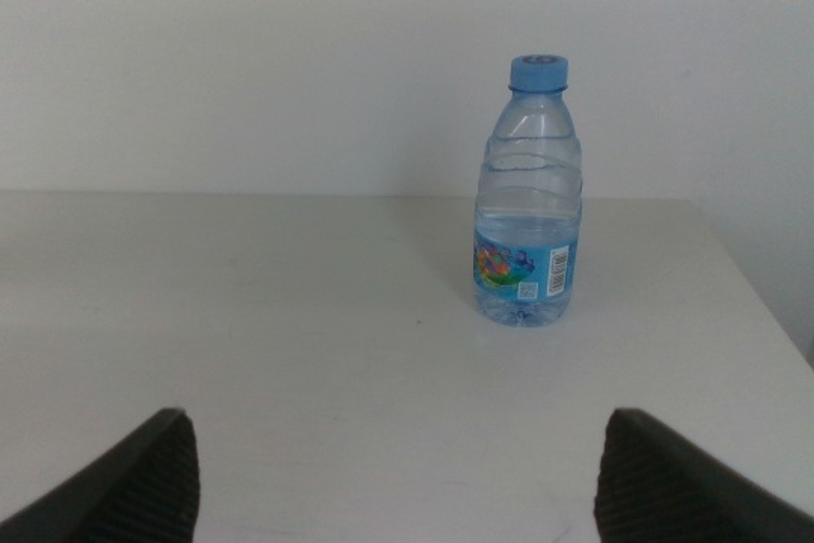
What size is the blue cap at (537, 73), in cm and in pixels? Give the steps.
True size: about 3.0 cm
Edge pixels: (511, 73), (567, 73)
Size in pixels = 567 - 511 = 56 px
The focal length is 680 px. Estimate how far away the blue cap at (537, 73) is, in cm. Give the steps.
Depth = focal length * true size / size in pixels = 680 * 3.0 / 56 = 36.4 cm
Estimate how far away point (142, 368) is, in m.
0.42
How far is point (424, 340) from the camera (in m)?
0.44
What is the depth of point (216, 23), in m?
0.60
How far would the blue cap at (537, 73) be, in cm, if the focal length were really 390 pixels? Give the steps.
Depth = focal length * true size / size in pixels = 390 * 3.0 / 56 = 20.9 cm
